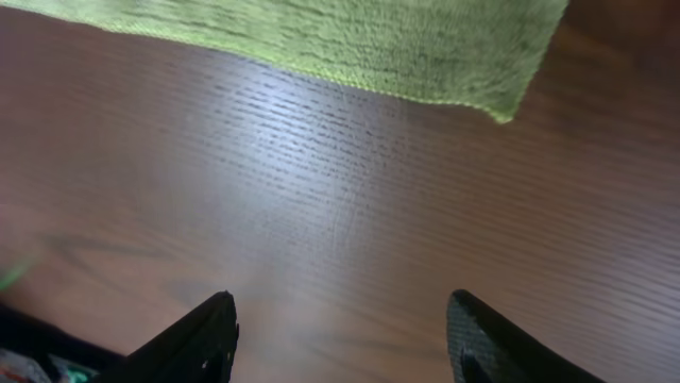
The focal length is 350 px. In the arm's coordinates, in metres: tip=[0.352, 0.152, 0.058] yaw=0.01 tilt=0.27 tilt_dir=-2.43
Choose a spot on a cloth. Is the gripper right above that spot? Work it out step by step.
Cloth: at (426, 51)
Spot straight below the gripper: (370, 179)
Gap right in the picture ≈ 0.017 m
Gap up in the picture ≈ 0.055 m
Picture right, in the arm's axes = (cos(yaw), sin(yaw)) = (cos(0.01), sin(0.01)) = (1.000, 0.010)
Picture up, in the arm's axes = (-sin(yaw), cos(yaw)) = (-0.010, 1.000)
Move = gap right × picture right + gap up × picture up = 0.017 × (1.000, 0.010) + 0.055 × (-0.010, 1.000) = (0.016, 0.055) m
Target = tip + move = (0.352, 0.152) + (0.016, 0.055) = (0.368, 0.207) m
Length of the move = √(0.016² + 0.055²) = 0.057 m
Lined up (within 0.02 m)? 0.057 ≥ 0.02, so no
